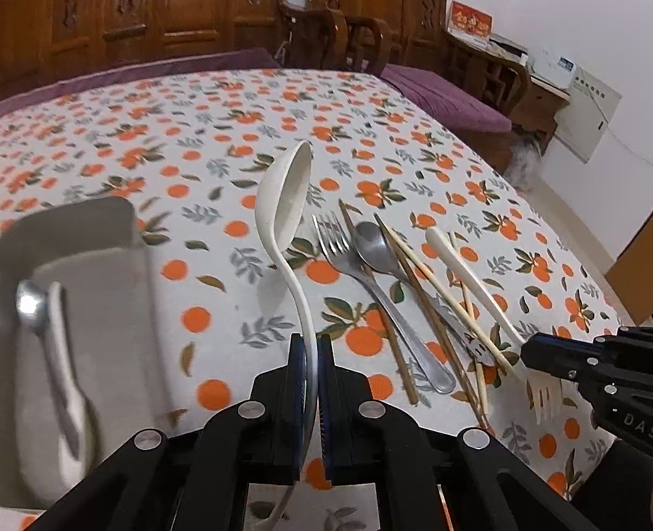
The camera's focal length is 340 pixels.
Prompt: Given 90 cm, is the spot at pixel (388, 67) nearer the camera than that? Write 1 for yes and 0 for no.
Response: 0

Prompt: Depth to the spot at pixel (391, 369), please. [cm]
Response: 22.3 cm

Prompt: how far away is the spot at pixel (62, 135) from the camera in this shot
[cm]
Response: 34.8 cm

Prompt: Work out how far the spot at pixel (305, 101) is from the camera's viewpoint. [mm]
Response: 507 mm

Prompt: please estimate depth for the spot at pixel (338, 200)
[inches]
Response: 13.2 in

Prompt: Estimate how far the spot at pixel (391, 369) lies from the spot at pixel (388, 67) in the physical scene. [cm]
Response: 131.0 cm

